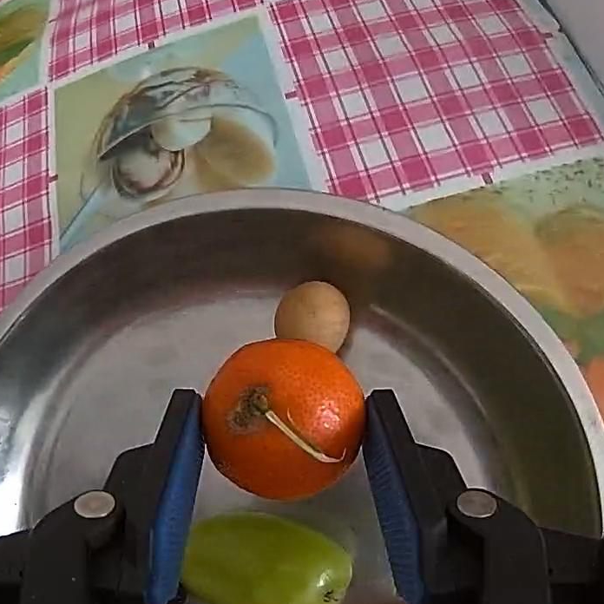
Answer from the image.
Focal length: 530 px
In pixel coordinates where y counts downward from the top row, which of the orange at (285, 421) or the small brown ball-shaped fruit at (313, 314) has the larger y value?
The orange.
If the image is covered over from the bottom upward, is the orange at (285, 421) hidden before the small brown ball-shaped fruit at (313, 314)?
Yes.
